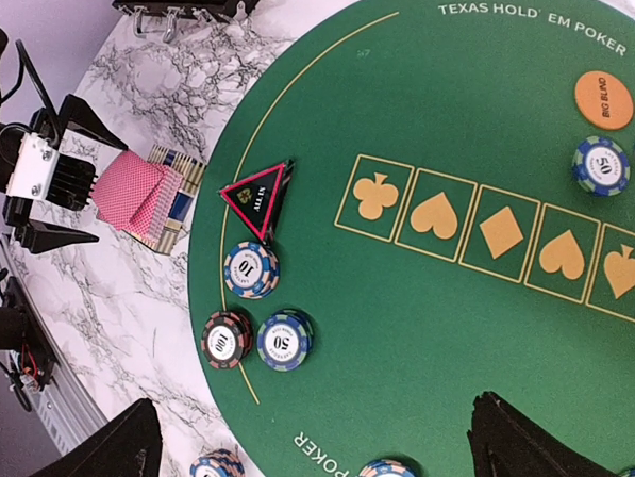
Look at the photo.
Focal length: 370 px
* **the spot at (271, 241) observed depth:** 10.9 inches
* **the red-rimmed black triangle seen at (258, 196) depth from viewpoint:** 10.9 inches
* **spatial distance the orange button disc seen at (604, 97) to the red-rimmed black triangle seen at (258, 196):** 10.9 inches
